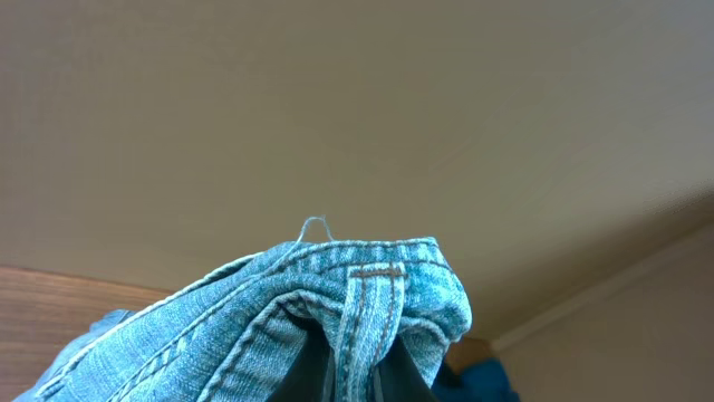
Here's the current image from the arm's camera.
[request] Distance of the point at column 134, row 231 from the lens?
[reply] 45.3 cm
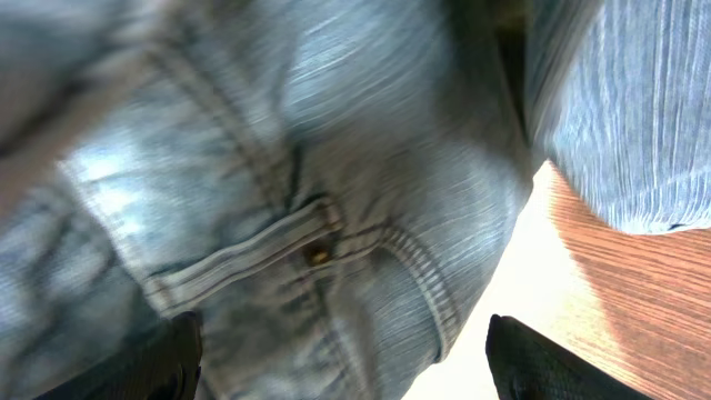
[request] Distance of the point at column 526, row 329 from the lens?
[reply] 8.0 cm
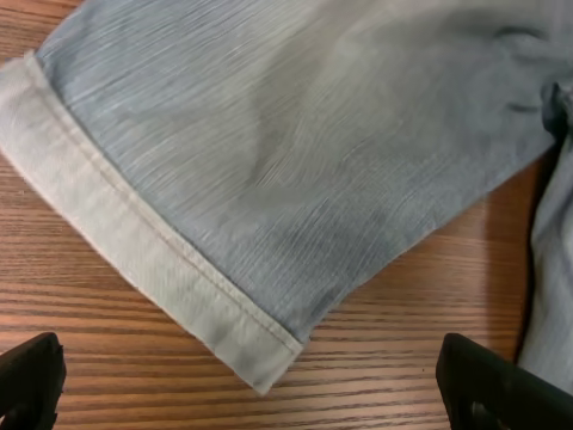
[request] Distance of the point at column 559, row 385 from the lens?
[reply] 29.9 cm
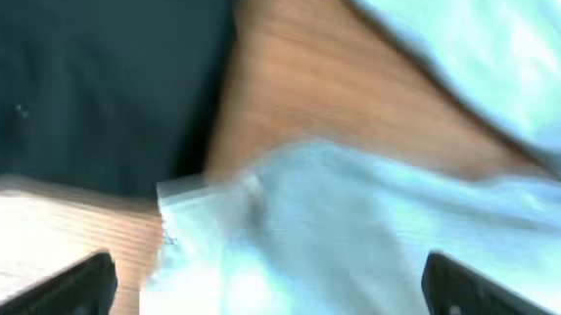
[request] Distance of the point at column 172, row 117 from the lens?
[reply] 11.6 cm
